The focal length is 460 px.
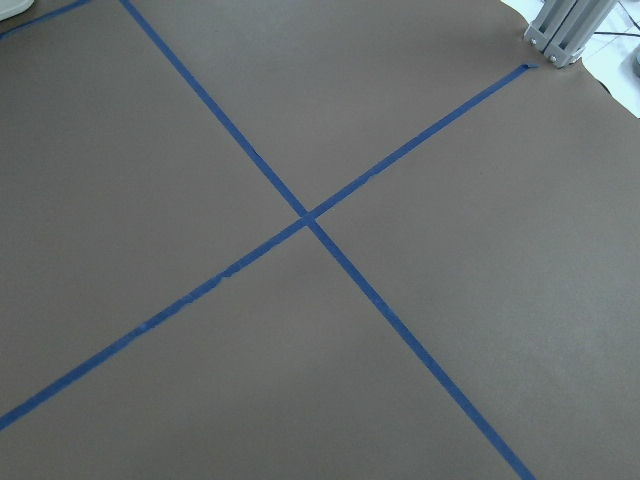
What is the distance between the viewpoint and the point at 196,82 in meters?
0.53

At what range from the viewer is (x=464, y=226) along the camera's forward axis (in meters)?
0.48

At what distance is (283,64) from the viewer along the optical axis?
1.796 ft

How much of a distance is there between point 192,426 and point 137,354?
0.08 m

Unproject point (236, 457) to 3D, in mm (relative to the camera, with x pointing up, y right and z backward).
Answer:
(-180, -70, -380)

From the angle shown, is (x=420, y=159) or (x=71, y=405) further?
(x=420, y=159)

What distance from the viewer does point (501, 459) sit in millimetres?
394

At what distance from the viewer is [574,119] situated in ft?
1.78

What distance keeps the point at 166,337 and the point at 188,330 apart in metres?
0.02

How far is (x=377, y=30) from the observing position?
22.79 inches

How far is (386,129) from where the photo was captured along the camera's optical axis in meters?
0.52

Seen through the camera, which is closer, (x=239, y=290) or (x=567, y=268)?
(x=239, y=290)

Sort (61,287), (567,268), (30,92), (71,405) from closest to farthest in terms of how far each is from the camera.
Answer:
(71,405)
(61,287)
(567,268)
(30,92)

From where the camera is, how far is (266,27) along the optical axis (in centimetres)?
56.8

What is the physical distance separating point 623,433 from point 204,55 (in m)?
0.58

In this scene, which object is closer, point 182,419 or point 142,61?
point 182,419

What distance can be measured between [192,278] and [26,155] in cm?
22.4

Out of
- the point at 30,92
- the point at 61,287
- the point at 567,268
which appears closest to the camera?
the point at 61,287

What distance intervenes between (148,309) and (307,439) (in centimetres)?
18.3

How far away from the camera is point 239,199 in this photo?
1.553 feet

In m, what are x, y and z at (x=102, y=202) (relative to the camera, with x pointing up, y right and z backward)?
(0.036, -0.218, -0.462)

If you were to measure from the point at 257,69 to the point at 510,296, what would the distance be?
37.5cm

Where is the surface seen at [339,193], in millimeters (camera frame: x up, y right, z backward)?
(47, 19, -484)
